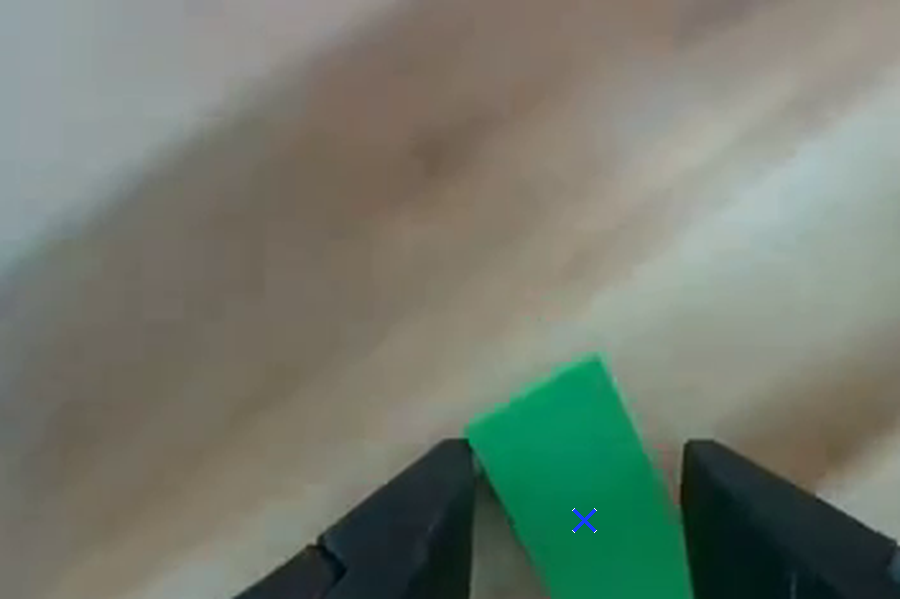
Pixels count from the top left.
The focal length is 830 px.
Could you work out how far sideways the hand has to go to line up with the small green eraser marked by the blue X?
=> 0.1 cm left
